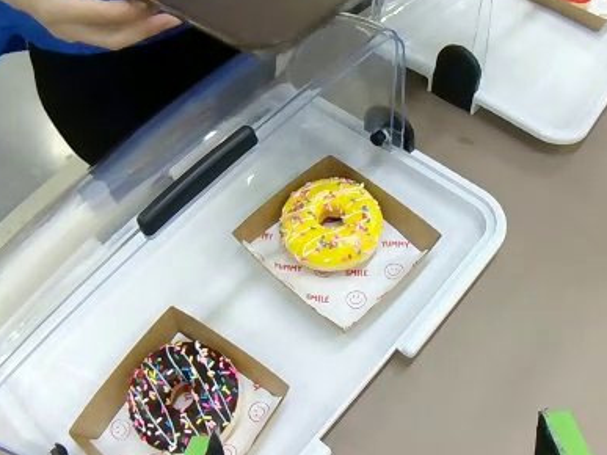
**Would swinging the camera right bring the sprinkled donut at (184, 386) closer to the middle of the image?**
no

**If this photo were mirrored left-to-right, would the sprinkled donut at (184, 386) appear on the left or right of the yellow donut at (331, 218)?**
right

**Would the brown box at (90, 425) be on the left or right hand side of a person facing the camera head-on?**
right

